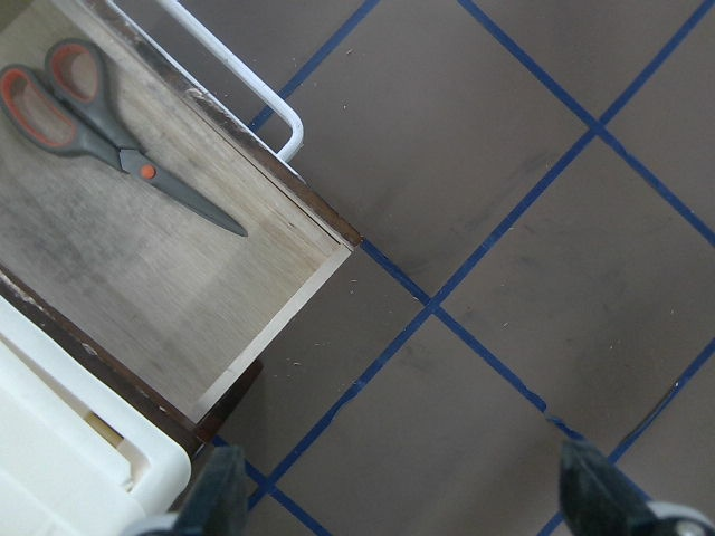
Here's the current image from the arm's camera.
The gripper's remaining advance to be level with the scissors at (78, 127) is 8.4 inches.
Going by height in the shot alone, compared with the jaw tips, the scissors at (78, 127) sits higher.
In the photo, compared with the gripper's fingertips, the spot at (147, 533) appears lower.
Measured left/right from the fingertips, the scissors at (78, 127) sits 8.2 inches left.
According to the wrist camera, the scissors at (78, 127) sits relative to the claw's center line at 5.3 inches up.
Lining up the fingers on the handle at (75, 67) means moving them 8.6 inches left and 7.1 inches up.
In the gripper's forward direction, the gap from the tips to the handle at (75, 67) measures 8.9 inches.
